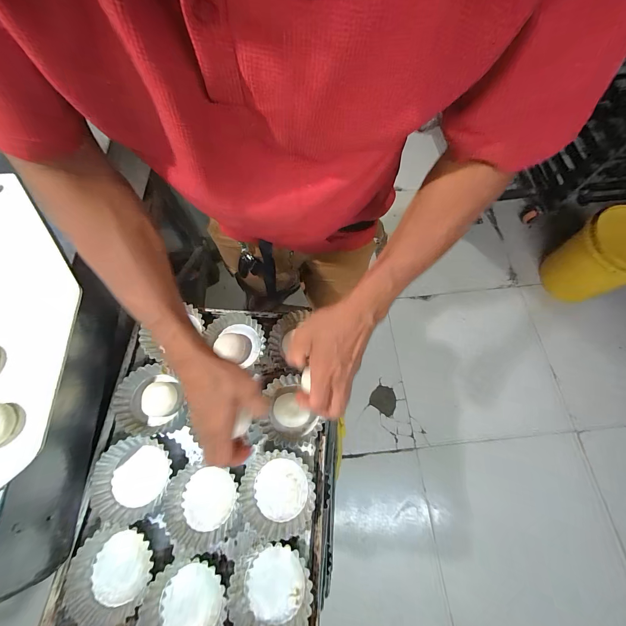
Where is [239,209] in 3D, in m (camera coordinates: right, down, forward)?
(-0.077, -0.108, 0.300)

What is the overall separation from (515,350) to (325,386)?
4.013 ft

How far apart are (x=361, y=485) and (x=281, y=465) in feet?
2.430

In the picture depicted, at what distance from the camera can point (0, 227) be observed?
43.3 cm

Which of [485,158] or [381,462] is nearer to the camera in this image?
[485,158]

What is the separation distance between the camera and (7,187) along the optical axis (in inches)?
17.85

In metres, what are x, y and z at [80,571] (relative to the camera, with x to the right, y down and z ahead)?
(-0.293, 0.326, 0.361)

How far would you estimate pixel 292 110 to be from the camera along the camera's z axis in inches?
7.95

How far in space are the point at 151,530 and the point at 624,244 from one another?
1611 millimetres

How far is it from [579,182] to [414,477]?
1335 mm

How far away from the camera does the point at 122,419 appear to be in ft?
1.384

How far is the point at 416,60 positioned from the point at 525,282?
1433mm

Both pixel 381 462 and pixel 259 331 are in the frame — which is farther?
pixel 381 462

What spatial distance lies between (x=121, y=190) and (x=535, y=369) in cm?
145.0

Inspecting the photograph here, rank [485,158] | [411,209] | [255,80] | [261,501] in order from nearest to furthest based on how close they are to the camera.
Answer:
1. [255,80]
2. [485,158]
3. [411,209]
4. [261,501]

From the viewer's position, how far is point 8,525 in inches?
12.34

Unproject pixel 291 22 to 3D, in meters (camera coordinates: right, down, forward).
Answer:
(-0.011, -0.155, 0.153)

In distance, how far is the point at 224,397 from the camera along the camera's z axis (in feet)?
1.020

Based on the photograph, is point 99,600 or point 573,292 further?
point 573,292

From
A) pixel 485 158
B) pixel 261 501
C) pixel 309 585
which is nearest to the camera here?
pixel 485 158

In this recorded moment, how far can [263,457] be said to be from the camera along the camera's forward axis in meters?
0.404

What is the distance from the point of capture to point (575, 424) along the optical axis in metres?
1.085

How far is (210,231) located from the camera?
58.9 cm
